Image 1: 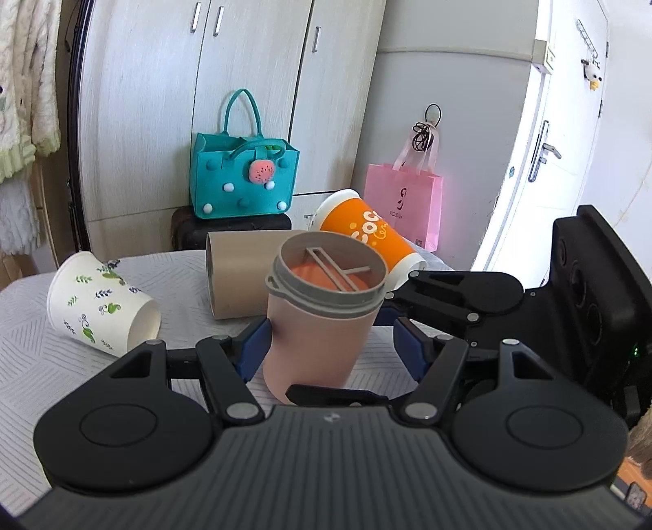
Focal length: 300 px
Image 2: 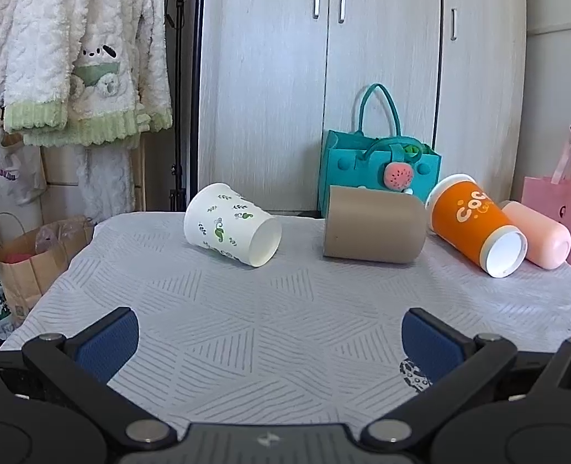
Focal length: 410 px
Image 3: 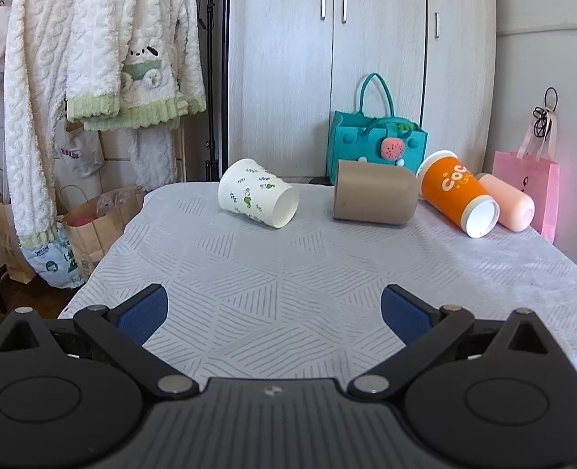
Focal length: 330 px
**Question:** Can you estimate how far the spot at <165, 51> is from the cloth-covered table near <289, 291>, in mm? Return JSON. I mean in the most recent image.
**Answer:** {"value_mm": 690}

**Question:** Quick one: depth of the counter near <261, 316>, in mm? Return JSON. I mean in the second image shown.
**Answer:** {"value_mm": 318}

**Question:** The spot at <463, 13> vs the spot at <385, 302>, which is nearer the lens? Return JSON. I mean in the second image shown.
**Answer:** {"value": "spot at <385, 302>"}

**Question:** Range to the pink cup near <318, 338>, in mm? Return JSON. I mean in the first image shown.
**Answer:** {"value_mm": 136}

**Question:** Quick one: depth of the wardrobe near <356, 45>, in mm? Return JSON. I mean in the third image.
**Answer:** {"value_mm": 958}

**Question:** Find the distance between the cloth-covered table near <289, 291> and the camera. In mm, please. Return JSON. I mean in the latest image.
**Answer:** {"value_mm": 290}

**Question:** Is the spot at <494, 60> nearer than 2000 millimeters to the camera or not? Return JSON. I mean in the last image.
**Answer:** {"value": true}

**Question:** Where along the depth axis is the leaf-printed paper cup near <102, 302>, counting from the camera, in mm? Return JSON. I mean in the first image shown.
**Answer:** {"value_mm": 163}

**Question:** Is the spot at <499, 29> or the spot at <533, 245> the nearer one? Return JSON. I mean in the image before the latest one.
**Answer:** {"value": "spot at <533, 245>"}

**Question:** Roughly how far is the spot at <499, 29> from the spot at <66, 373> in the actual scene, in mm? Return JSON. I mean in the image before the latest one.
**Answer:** {"value_mm": 1408}

